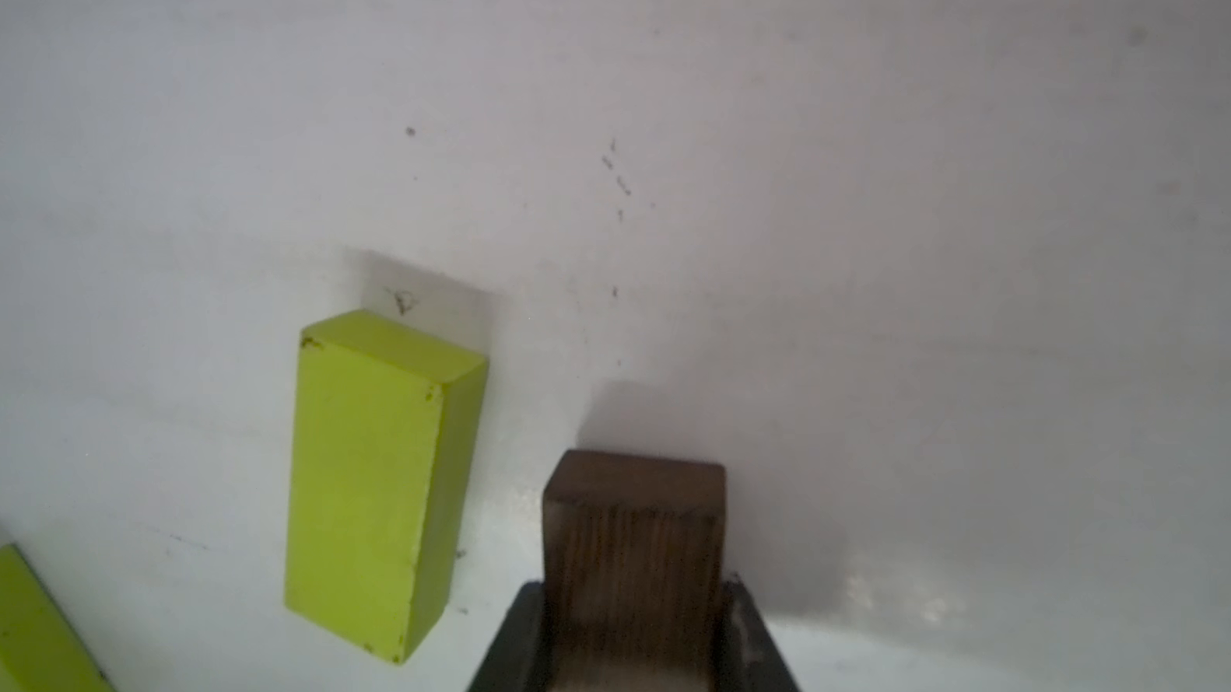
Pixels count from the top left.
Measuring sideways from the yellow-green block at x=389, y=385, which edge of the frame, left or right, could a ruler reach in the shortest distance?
left
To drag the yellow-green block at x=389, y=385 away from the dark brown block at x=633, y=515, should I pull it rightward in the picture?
no
